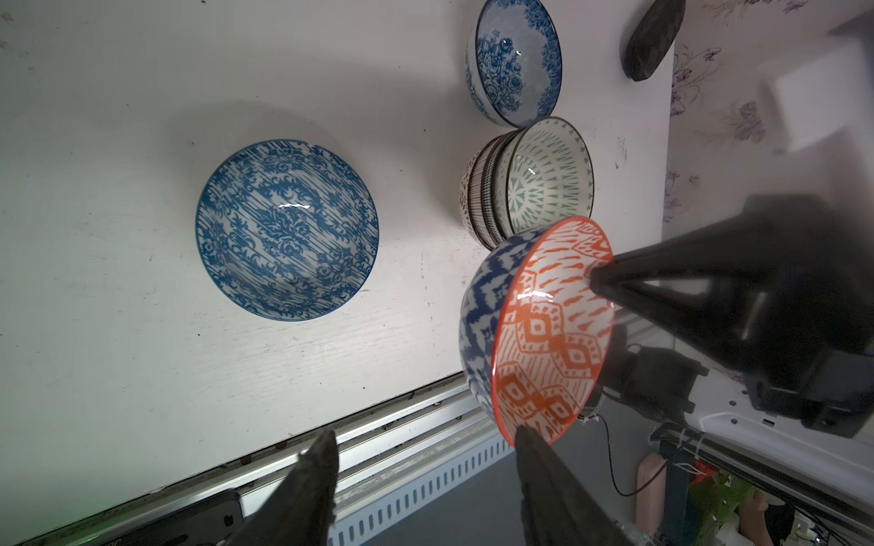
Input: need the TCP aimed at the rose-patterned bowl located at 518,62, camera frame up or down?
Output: up
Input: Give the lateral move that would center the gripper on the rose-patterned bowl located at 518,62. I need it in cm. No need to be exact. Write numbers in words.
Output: ten centimetres to the right
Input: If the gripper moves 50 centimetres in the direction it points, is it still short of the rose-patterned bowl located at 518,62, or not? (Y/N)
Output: N
